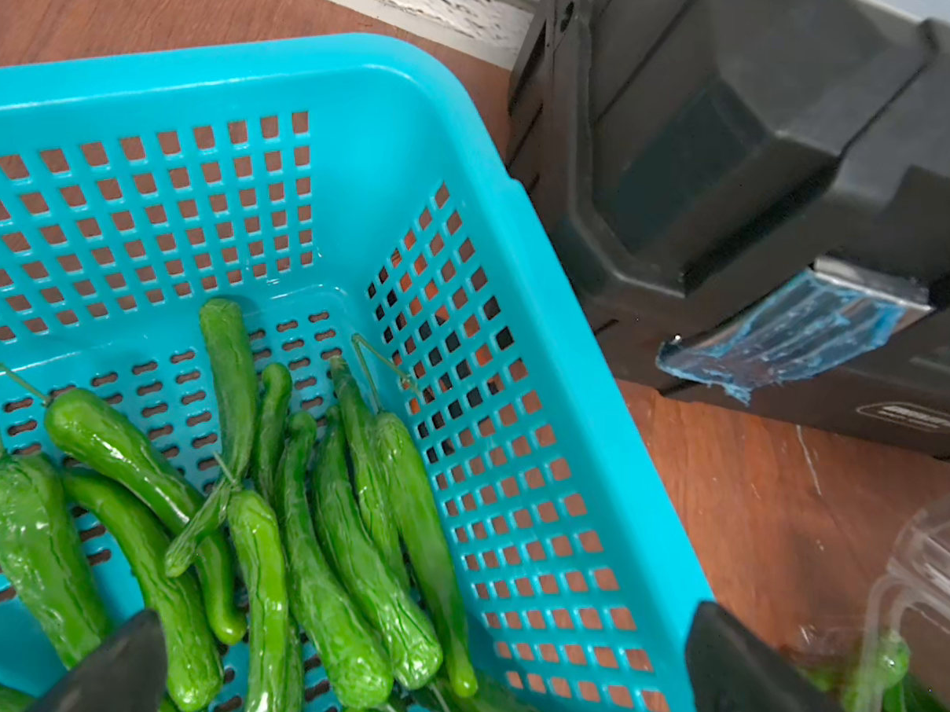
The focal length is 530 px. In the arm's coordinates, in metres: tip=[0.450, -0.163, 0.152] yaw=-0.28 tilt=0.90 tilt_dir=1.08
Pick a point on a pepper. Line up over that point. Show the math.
Pepper: pixel (330, 617)
Where the gripper would land: (361, 594)
Offset right in the image ≈ -0.011 m
Offset up in the image ≈ -0.006 m
Image right, in the arm's axes = (cos(yaw), sin(yaw)) = (cos(-0.28), sin(-0.28)) = (0.961, -0.276)
Image up, in the arm's axes = (-sin(yaw), cos(yaw)) = (0.276, 0.961)
Move = offset right × image right + offset up × image up = -0.011 × (0.961, -0.276) + (-0.006) × (0.276, 0.961) = (-0.012, -0.003) m
Target = tip + move = (0.450, -0.163) + (-0.012, -0.003) = (0.438, -0.166) m
Distance to move = √((-0.012)² + (-0.003)²) = 0.012 m
Lined up already (within 0.02 m)? 0.012 < 0.02, so yes
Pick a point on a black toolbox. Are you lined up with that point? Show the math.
Black toolbox: pixel (875, 237)
Where the gripper would land: (361, 594)
Offset right in the image ≈ 0.120 m
Offset up in the image ≈ 0.085 m
Image right, in the arm's axes = (cos(yaw), sin(yaw)) = (cos(-0.28), sin(-0.28)) = (0.961, -0.276)
Image up, in the arm's axes = (-sin(yaw), cos(yaw)) = (0.276, 0.961)
Move = offset right × image right + offset up × image up = 0.120 × (0.961, -0.276) + 0.085 × (0.276, 0.961) = (0.139, 0.049) m
Target = tip + move = (0.450, -0.163) + (0.139, 0.049) = (0.589, -0.114) m
Distance to move = √(0.139² + 0.049²) = 0.147 m
Lined up (within 0.02 m)? 0.147 ≥ 0.02, so no
